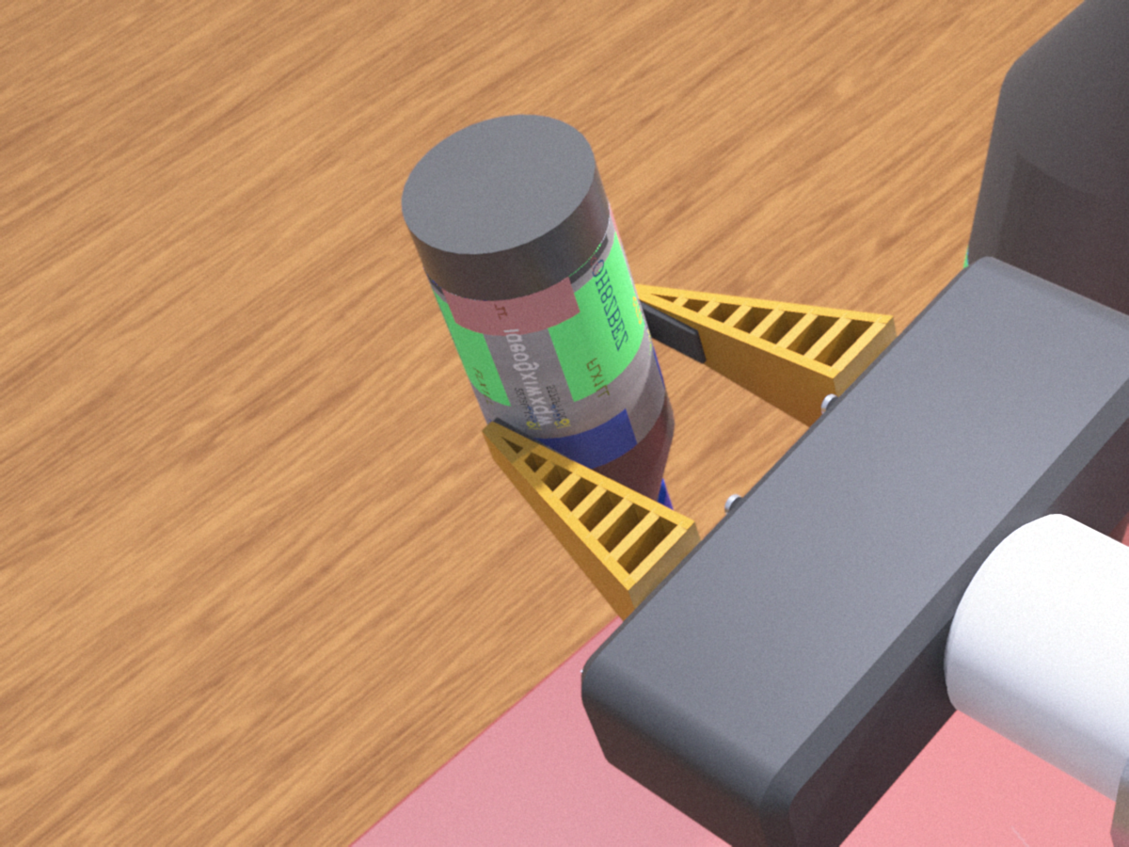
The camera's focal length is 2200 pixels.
Q: Between point column 284, row 204 and point column 797, row 351, which is at greater depth?
A: point column 284, row 204
Q: Is point column 494, row 663 or point column 989, row 467 the nearer one?
A: point column 989, row 467
Q: Checking: how far is the bottle at column 542, row 295 from my camera right now (inches)? Number only.
A: 19.4
Q: i need the depth for point column 607, row 544
Use inches. Number only.
A: 19.5
Q: What's the 3D distance the bottle at column 542, row 295 to point column 607, row 544 (inches)? Number only.
A: 2.3
